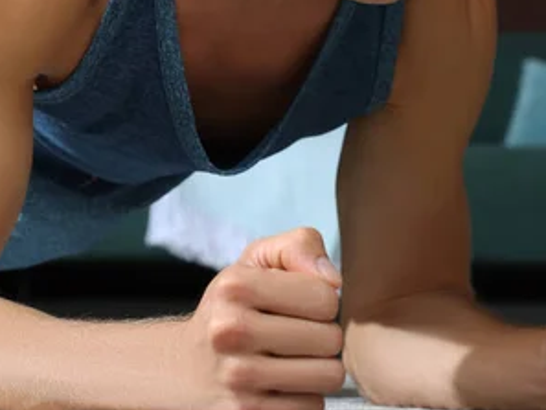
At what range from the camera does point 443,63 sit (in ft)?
4.63

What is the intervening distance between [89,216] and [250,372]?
679 millimetres

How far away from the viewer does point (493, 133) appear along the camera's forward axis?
4019mm

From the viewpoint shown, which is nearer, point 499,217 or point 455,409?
point 455,409

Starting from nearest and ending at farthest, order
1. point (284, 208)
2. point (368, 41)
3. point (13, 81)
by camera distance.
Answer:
point (13, 81)
point (368, 41)
point (284, 208)

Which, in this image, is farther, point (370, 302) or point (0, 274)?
point (0, 274)

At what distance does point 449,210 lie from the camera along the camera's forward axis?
4.74 feet

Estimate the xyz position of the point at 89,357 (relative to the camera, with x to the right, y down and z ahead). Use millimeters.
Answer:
(-118, 98, 1032)

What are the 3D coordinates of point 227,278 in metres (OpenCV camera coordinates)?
(-0.03, 0.04, 0.96)

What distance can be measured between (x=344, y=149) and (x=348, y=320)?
0.16 meters

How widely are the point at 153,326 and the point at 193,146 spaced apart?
292mm

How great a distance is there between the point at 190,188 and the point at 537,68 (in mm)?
1372

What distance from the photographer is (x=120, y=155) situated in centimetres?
139

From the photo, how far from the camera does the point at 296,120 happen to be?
135 centimetres

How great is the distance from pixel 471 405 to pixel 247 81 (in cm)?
32

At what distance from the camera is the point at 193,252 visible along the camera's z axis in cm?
294

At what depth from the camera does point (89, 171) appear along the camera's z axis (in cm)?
150

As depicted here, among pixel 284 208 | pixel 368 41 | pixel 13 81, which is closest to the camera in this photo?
pixel 13 81

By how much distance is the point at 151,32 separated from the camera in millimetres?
1213

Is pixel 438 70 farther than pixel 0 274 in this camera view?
No

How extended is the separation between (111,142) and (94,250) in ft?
5.73

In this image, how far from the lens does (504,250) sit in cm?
301

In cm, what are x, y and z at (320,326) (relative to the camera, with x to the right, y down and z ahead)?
(3, 7, 98)
